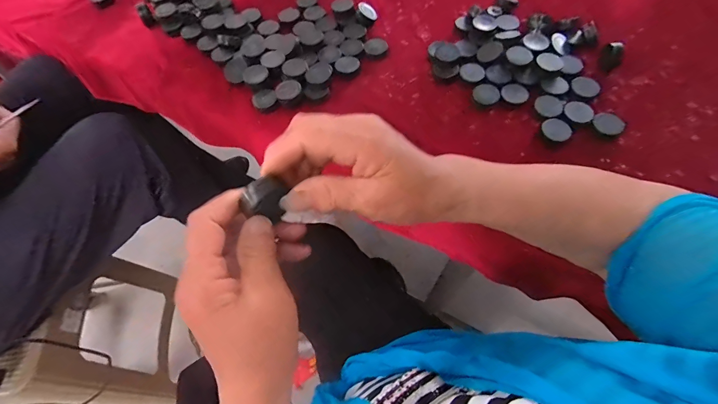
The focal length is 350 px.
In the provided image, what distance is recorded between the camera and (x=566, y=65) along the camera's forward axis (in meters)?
0.451

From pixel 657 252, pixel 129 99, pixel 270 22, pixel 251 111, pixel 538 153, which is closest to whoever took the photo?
pixel 657 252

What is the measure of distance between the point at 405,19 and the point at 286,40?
178 mm

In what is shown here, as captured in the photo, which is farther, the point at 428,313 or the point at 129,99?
the point at 129,99

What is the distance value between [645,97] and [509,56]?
0.167m

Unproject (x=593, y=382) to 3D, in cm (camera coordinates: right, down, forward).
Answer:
(14.5, 11.1, 21.8)

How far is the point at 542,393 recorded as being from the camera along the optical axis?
0.224 metres

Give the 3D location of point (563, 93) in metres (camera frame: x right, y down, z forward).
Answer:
(0.252, -0.133, 0.435)

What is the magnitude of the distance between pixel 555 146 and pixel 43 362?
859mm

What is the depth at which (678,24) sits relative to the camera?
0.399 meters

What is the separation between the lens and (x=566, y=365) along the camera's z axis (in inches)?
9.40

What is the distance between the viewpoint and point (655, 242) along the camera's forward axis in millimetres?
260

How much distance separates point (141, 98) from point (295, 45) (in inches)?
10.98

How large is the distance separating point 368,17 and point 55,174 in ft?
1.660

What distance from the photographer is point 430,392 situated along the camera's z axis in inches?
11.90

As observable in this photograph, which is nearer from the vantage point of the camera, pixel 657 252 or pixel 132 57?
pixel 657 252

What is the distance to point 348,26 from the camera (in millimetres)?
511

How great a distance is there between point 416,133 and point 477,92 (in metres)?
0.097

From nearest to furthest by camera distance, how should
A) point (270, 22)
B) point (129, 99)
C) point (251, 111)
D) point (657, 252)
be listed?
point (657, 252), point (251, 111), point (270, 22), point (129, 99)

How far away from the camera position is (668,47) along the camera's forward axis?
43.0cm

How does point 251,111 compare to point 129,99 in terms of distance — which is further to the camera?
point 129,99

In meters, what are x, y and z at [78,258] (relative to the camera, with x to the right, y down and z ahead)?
(-0.444, 0.089, 0.557)

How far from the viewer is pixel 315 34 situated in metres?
0.495
